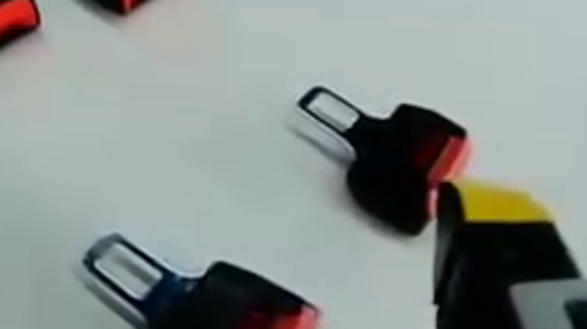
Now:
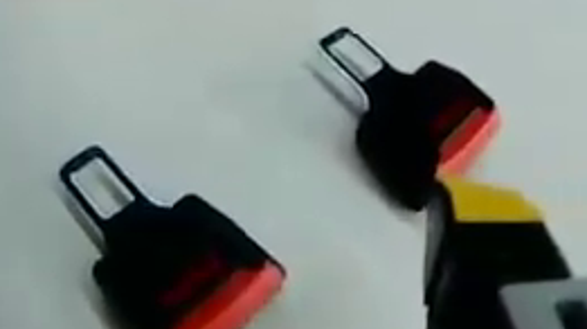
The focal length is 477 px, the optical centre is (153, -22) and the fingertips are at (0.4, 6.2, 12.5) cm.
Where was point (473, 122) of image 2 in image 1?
[450, 152]
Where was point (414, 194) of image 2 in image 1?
[413, 223]
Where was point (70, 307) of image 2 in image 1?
out of view
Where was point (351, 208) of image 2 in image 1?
[357, 246]
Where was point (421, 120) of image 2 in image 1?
[405, 158]
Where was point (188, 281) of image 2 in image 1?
out of view
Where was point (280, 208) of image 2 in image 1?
[294, 258]
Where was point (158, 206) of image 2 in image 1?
[189, 277]
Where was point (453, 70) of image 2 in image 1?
[424, 109]
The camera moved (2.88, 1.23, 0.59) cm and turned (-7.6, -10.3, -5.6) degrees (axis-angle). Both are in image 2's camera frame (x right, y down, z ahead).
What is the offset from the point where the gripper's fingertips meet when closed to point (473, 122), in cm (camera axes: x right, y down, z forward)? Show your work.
Same point in image 1: (450, 152)
Lens distortion: large, but it mostly cancels out here
Without the rotation = (450, 152) rotated by (7.6, 10.3, 5.6) degrees = (549, 136)
Parallax in x = 549 - 473 = 76 px
Pixels from centre = 549 - 153 = 396 px
Depth = (focal length * move right - pixels from centre * move ahead) / parallax = (477 * 2.88 - 396 * 0.59) / 76 = (1373.76 - 233.64) / 76 = 1140.12 / 76 = 15.0 cm
Right of the camera ≈ 12.6 cm
Down from the camera ≈ 5.7 cm
From the fingertips = (right, down, depth) - fingertips = (12.6, 5.7, 15.0) - (0.4, 6.2, 12.5) = (12.2, -0.5, 2.5) cm
Would closing now pinch that exact spot? no
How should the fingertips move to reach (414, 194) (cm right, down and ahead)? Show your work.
Same point in image 1: (413, 223)
Lens distortion: large, but it mostly cancels out here
Without the rotation = (413, 223) rotated by (7.6, 10.3, 5.6) degrees = (490, 200)
Parallax in x = 490 - 414 = 76 px
Pixels from centre = 490 - 153 = 337 px
Depth = (focal length * move right - pixels from centre * move ahead) / parallax = (477 * 2.88 - 337 * 0.59) / 76 = (1373.76 - 198.83) / 76 = 1174.93 / 76 = 15.5 cm
Right of the camera ≈ 10.5 cm
Down from the camera ≈ 8.7 cm
From the fingertips = (right, down, depth) - fingertips = (10.5, 8.7, 15.5) - (0.4, 6.2, 12.5) = (10.1, 2.5, 3.0) cm
Would closing now pinch that exact spot? no
